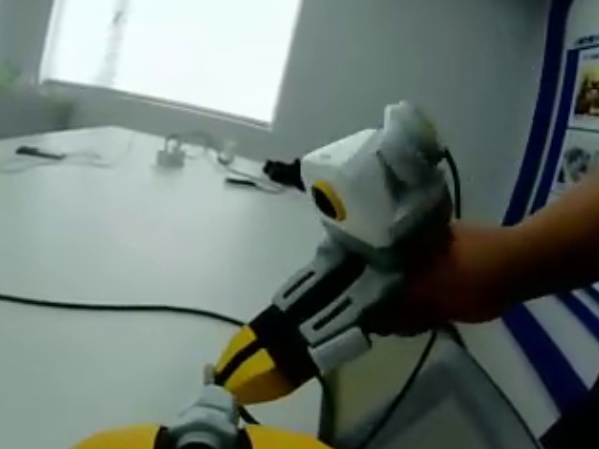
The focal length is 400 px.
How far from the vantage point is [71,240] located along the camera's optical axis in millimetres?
629

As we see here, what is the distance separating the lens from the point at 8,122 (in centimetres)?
137.1

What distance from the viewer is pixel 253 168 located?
72.71 inches

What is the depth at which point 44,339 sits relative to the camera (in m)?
0.378

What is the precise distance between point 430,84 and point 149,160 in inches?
66.90

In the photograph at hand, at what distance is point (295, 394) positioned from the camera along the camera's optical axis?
0.450m

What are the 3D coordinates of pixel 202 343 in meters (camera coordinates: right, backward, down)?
(-0.120, -0.488, 0.152)

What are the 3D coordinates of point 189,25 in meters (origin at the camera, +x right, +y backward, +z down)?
(-0.656, -2.352, -1.321)

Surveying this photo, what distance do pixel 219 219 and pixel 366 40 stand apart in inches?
69.29

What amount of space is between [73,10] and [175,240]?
270.1 centimetres

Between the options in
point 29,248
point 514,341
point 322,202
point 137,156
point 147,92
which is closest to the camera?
point 322,202

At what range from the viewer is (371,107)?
232.2cm

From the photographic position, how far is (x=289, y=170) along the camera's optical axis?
69.28 inches

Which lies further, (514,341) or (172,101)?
(172,101)

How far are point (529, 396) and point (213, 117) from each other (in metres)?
2.352

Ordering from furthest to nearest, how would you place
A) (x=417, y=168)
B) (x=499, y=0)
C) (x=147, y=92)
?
(x=147, y=92) > (x=499, y=0) > (x=417, y=168)

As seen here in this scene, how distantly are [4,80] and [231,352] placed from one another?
350.9 centimetres

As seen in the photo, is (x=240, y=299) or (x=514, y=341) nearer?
(x=240, y=299)

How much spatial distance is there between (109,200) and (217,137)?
1659 mm

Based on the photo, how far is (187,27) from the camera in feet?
7.723

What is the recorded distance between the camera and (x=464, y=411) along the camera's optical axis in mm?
293

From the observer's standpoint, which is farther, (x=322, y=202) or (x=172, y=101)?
(x=172, y=101)

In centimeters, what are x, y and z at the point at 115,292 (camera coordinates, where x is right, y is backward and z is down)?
(-26.1, -52.7, 9.7)
